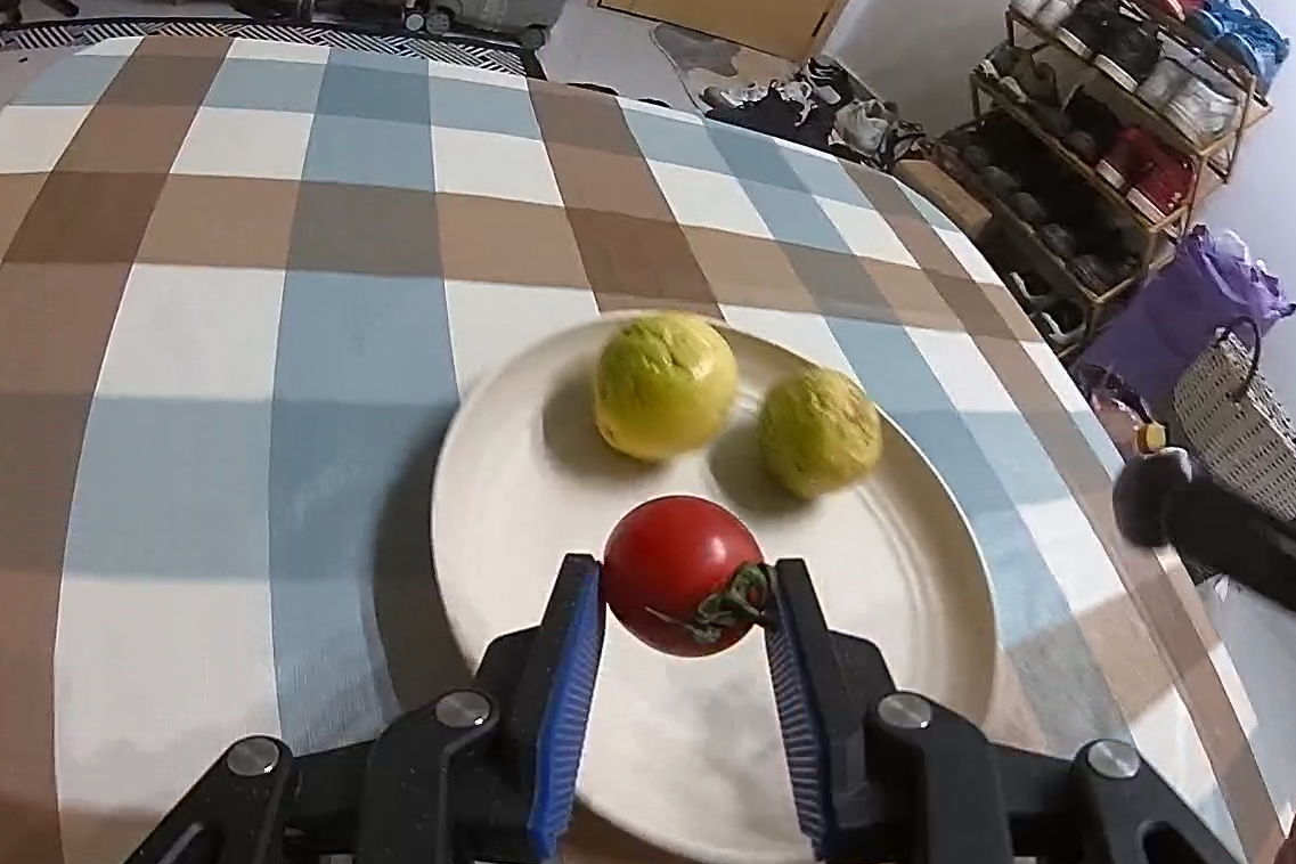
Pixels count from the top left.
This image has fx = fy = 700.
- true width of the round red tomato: 1.2in
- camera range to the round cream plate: 9.5in
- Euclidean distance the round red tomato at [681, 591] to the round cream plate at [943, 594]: 6.5in
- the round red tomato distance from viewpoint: 4.6in
